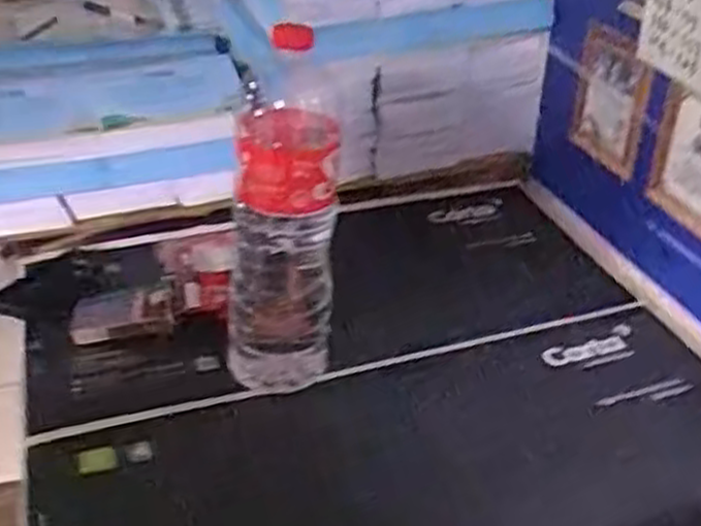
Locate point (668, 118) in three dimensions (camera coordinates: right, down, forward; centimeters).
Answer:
(31.6, -14.4, 80.2)

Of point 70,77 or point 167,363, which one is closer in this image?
point 167,363

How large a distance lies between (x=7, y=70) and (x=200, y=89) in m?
0.305

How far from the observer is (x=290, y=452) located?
73.2 centimetres

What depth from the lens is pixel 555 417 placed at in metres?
0.739

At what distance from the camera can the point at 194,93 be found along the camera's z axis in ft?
2.856

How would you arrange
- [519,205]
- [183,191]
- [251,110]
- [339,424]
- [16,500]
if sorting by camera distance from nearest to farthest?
[251,110]
[339,424]
[183,191]
[519,205]
[16,500]

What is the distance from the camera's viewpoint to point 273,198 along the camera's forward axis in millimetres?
644

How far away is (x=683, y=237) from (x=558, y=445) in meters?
0.259

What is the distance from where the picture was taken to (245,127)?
0.623m

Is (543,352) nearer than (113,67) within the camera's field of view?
Yes

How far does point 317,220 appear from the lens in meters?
0.659

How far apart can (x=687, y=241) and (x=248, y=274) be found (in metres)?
0.446

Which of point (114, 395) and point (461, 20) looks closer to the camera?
point (114, 395)

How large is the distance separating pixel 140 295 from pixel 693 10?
0.585 meters

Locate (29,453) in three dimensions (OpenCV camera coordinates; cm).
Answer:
(-26.2, 15.5, 70.0)

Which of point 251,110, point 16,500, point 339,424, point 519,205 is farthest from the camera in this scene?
point 16,500

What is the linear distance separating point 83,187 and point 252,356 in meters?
0.291

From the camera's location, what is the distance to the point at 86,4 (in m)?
1.670

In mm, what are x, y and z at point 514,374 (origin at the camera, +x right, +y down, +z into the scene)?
(151, 103, 761)

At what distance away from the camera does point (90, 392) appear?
0.776 m

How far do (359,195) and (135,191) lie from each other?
0.880 feet

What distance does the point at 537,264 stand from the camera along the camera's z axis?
37.35 inches
